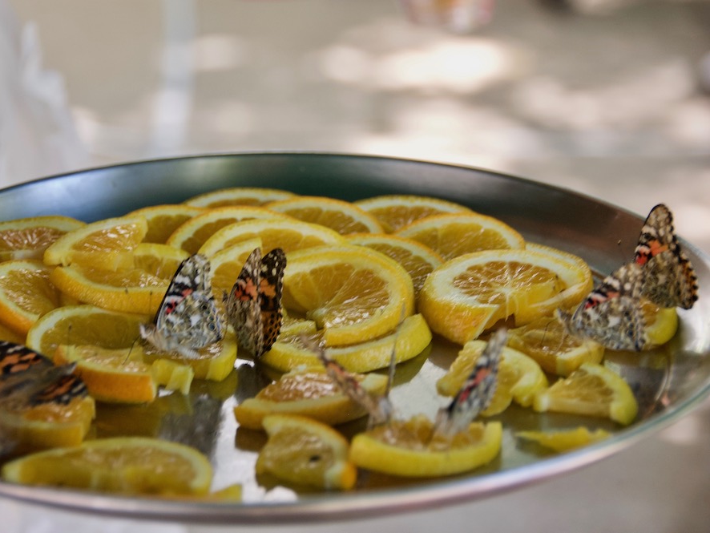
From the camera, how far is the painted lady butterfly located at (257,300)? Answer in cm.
48.0 cm
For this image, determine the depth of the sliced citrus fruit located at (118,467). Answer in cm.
42.0 cm
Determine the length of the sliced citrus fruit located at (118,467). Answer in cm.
6.4 cm
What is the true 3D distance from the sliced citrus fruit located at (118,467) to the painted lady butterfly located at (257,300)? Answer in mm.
89 mm
